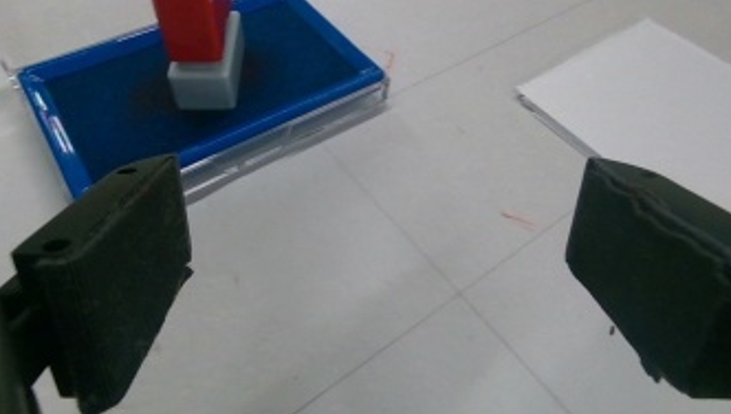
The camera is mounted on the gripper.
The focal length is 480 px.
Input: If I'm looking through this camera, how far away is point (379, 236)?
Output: 180 millimeters
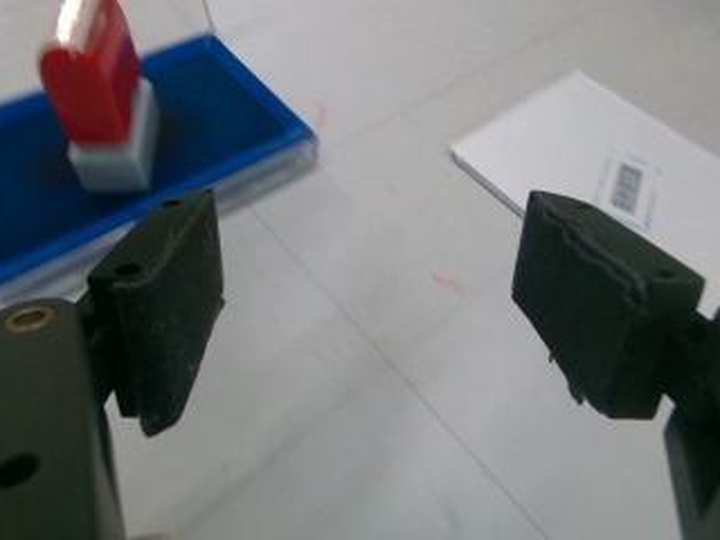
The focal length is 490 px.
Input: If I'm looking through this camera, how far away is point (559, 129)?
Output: 244 millimeters
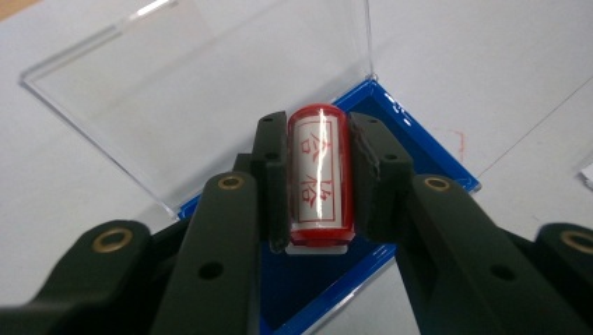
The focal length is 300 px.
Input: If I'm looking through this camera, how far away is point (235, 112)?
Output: 191 millimeters
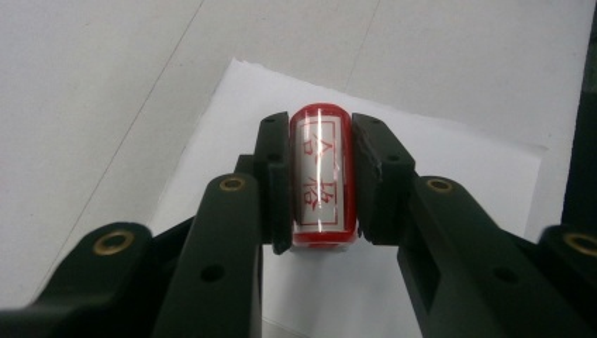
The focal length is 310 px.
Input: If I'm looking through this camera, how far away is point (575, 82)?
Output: 151 millimeters
